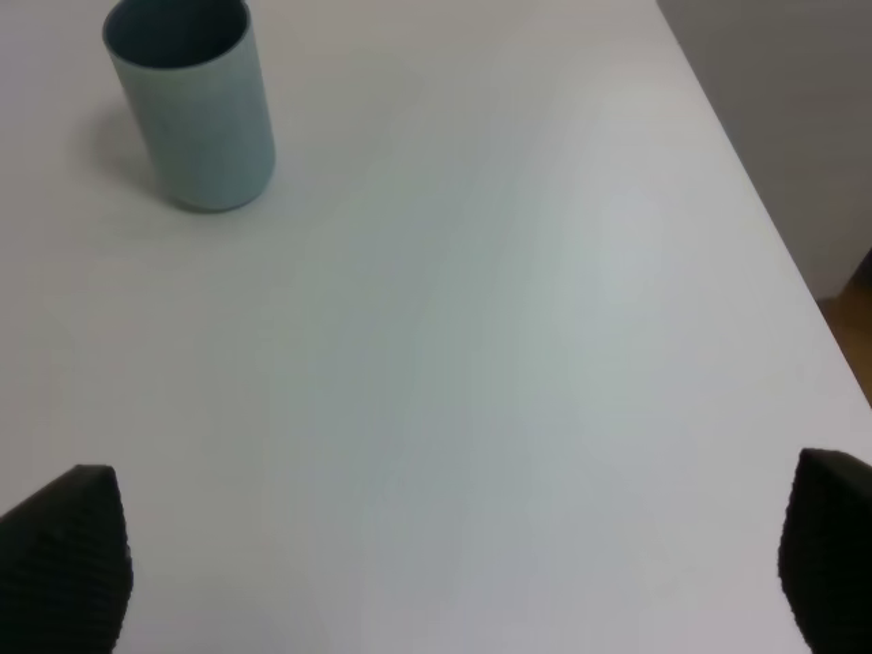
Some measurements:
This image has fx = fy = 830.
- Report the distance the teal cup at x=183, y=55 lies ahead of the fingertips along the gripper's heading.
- 375 mm
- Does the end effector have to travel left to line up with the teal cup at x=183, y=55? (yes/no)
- Yes
